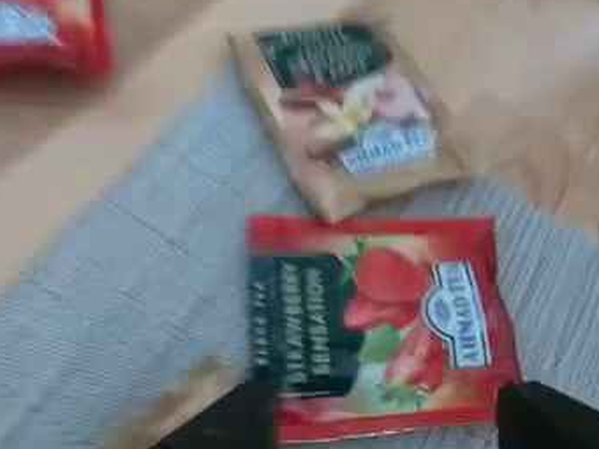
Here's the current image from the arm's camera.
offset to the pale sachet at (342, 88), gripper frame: left by 0.8 cm, then up by 5.3 cm, then forward by 10.7 cm
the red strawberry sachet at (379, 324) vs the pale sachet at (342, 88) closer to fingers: red strawberry sachet
